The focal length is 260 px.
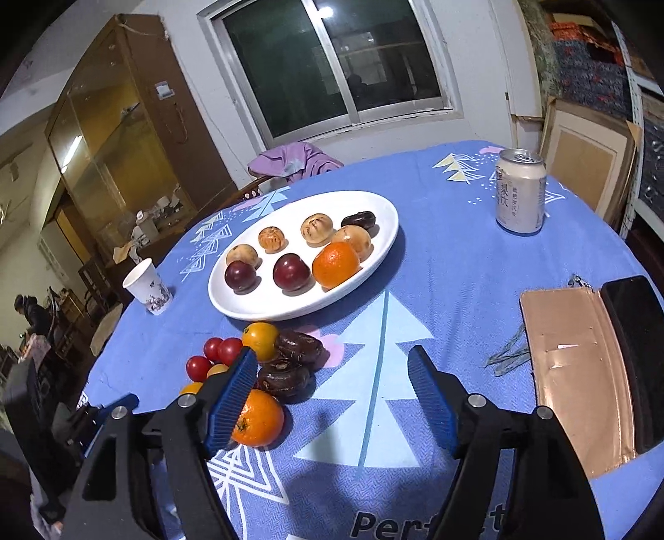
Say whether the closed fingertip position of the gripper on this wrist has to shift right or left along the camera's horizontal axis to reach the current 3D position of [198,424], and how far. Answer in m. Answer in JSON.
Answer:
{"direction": "left", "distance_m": 0.044}

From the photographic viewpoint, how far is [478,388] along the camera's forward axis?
14.7 centimetres

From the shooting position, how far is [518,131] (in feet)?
3.024

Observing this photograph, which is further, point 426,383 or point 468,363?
point 468,363

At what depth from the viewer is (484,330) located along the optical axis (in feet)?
0.584

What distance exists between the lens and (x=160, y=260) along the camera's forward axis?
1157 millimetres

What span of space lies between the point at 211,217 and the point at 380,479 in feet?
2.480

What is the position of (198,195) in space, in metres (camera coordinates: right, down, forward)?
(-0.697, -0.458, 1.139)

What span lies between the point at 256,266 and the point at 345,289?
0.590 ft

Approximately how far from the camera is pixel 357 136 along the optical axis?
1183 millimetres

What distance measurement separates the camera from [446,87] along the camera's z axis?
95.6cm

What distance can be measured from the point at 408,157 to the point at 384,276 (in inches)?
14.66

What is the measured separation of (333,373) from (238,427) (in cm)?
8.8

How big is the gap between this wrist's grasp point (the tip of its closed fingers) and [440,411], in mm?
66

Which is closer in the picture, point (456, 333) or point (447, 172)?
point (456, 333)

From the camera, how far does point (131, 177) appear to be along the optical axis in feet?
3.986

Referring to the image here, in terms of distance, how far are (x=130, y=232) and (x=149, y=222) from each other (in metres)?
0.642

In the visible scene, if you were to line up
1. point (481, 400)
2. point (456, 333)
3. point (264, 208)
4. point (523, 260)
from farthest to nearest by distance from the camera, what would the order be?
point (264, 208) → point (523, 260) → point (456, 333) → point (481, 400)

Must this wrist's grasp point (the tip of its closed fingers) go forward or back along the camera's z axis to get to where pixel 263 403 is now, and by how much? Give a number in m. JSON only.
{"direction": "forward", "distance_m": 0.030}

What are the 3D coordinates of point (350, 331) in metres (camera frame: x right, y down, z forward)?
(0.015, 0.043, 0.226)

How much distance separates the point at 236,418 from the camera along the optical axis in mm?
83

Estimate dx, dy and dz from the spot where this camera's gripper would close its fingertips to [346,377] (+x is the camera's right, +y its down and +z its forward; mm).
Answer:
(9, 38, 64)

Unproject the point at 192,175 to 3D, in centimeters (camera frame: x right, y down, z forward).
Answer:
(-72.4, -55.7, 108.6)

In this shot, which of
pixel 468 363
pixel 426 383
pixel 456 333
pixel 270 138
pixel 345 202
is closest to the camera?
pixel 426 383

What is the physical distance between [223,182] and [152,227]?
1.606ft

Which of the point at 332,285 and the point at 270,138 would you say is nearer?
the point at 332,285

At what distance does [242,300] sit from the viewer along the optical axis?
0.299 metres
